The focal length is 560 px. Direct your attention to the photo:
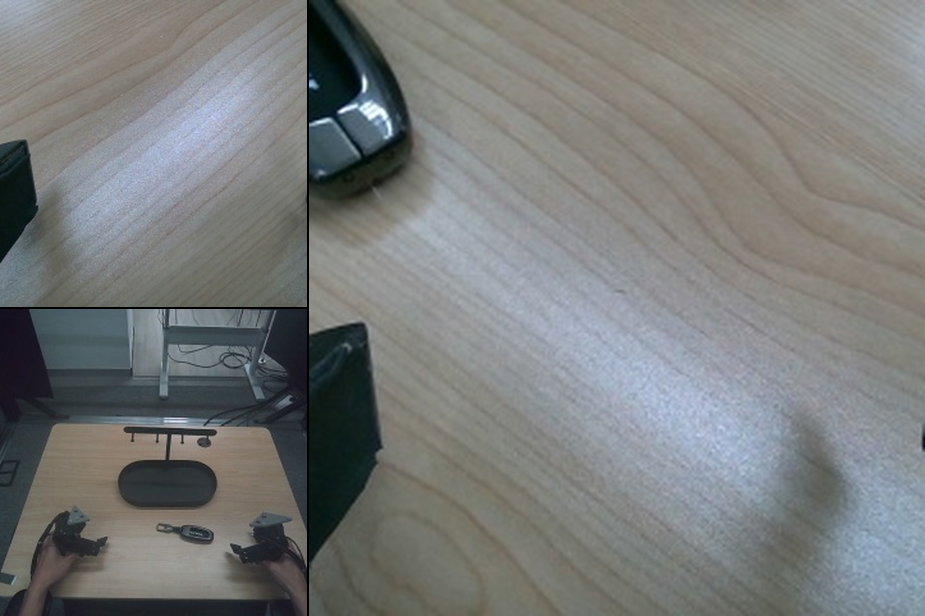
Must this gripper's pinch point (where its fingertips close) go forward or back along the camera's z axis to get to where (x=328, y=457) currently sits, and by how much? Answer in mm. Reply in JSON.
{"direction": "back", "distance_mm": 44}

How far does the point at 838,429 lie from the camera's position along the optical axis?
4.67 inches

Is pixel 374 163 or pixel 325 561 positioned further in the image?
pixel 374 163

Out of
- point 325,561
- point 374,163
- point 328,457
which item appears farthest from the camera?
point 374,163

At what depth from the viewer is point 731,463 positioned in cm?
11.4

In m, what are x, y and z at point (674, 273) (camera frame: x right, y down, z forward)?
(0.013, -0.008, 0.130)

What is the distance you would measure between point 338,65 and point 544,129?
0.169 feet

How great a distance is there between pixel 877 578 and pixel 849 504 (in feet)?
0.046

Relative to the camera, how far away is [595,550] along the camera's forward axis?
10.6cm

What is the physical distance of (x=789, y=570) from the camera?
10.7 centimetres

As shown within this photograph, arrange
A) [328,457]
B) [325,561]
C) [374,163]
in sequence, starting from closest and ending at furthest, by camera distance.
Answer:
1. [328,457]
2. [325,561]
3. [374,163]

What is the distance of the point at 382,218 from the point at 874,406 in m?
0.119

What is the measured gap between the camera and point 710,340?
0.408ft

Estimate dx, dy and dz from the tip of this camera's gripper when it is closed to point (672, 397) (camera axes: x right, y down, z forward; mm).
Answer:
(6, 12, 6)

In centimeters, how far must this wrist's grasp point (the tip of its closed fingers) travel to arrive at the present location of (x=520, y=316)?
2.9

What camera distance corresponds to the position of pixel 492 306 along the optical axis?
0.123m

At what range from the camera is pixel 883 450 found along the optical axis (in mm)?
118

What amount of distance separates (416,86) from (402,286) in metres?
0.059

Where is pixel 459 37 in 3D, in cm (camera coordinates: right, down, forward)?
(-4.4, -7.6, 15.4)

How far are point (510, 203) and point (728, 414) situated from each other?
2.76 inches

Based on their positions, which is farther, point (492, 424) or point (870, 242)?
point (870, 242)

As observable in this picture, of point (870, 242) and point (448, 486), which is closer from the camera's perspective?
point (448, 486)

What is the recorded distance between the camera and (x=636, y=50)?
0.157 m

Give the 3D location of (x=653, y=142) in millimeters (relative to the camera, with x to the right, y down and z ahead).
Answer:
(9, -43, 144)

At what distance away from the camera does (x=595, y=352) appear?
12.1cm

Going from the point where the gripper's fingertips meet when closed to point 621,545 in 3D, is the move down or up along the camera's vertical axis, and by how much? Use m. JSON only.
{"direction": "down", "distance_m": 0.039}
